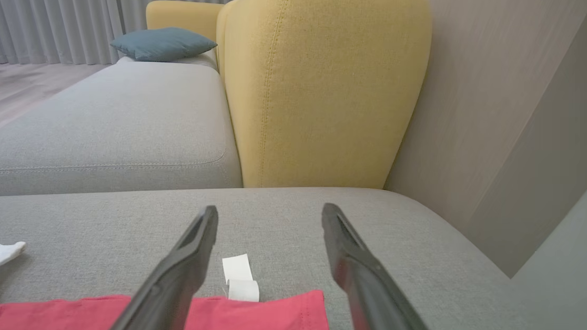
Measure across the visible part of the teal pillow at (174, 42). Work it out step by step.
Actual size ≈ 52.9 cm
Edges: (117, 49), (210, 39)
Size in pixels = √((210 - 117)² + (49 - 39)²) = 94 px
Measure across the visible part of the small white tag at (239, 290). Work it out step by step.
Actual size ≈ 2.6 cm
Edges: (229, 290), (259, 291)
Size in pixels = √((259 - 229)² + (291 - 290)²) = 30 px
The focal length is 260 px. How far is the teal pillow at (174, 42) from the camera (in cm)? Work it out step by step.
Distance from the camera = focal length · actual size / size in pixels = 260 · 52.9 / 94 = 146.3 cm
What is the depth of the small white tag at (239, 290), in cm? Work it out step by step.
Distance from the camera = focal length · actual size / size in pixels = 260 · 2.6 / 30 = 22.5 cm
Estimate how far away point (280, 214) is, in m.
0.336
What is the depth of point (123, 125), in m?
0.572
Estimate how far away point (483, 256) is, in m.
0.331
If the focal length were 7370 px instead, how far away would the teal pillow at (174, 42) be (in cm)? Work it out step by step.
Distance from the camera = focal length · actual size / size in pixels = 7370 · 52.9 / 94 = 4147.6 cm
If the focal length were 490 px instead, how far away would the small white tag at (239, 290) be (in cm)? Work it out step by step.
Distance from the camera = focal length · actual size / size in pixels = 490 · 2.6 / 30 = 42.5 cm
